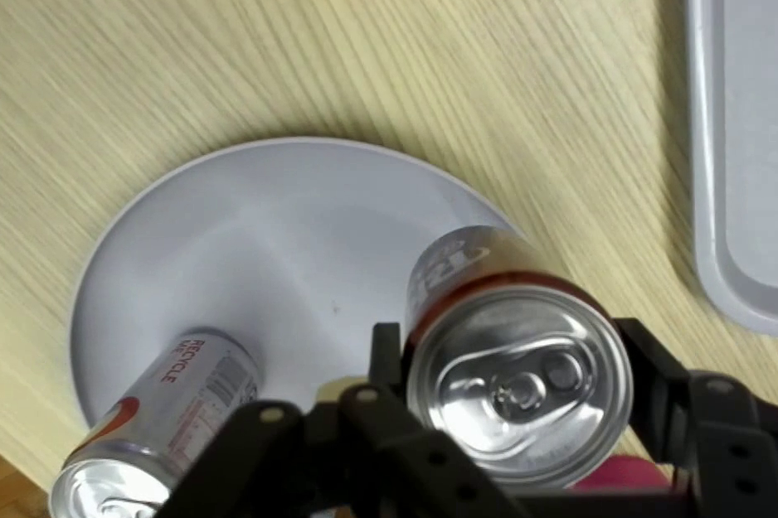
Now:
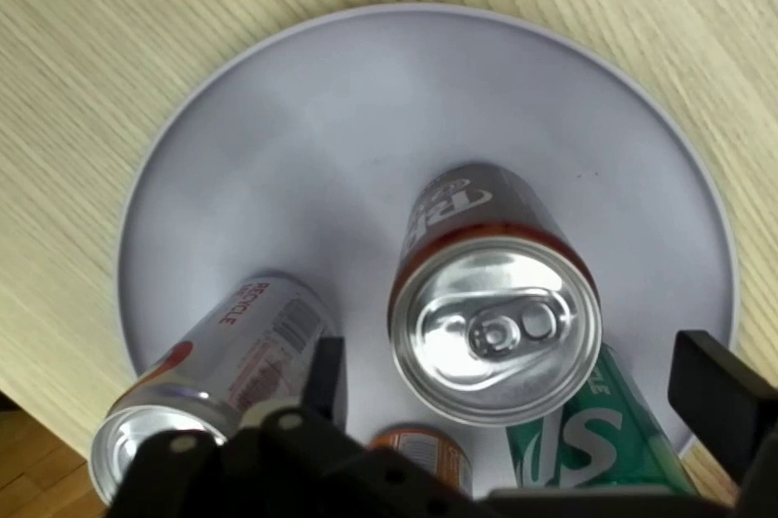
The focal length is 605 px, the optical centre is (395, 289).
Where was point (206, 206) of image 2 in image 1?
[153, 272]
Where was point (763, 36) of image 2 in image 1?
[602, 183]
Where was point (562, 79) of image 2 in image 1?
[450, 203]
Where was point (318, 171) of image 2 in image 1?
[251, 251]
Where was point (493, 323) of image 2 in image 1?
moved
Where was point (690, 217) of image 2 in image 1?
hidden
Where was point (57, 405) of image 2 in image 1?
[1, 427]
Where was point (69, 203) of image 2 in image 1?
[28, 258]
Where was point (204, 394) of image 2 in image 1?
[147, 450]
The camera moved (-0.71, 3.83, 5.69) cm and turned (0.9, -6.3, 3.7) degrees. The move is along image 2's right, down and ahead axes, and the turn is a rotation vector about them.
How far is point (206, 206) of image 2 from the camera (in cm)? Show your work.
Match in image 1: (153, 272)
Lens distortion: small
Corrected for the turn = (153, 272) rotated by (-0.9, 6.3, -3.7) degrees = (227, 295)
Parallax in y = 295 - 206 = 89 px
Pixels from centre = 295 - 289 = 6 px
Depth = (focal length * move down - pixels from centre * move ahead) / parallax = (605 * 3.83 - 6 * 5.69) / 89 = (2317.15 - 34.14) / 89 = 2283.01 / 89 = 25.7 cm
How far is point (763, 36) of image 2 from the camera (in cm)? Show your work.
Match in image 1: (602, 183)
Lens distortion: small
Corrected for the turn = (602, 183) rotated by (-0.9, 6.3, -3.7) degrees = (671, 172)
Parallax in y = 172 - 36 = 136 px
Pixels from centre = 172 - 289 = -117 px
Depth = (focal length * move down - pixels from centre * move ahead) / parallax = (605 * 3.83 - (-117) * 5.69) / 136 = (2317.15 - (-665.73)) / 136 = 2982.88 / 136 = 21.9 cm
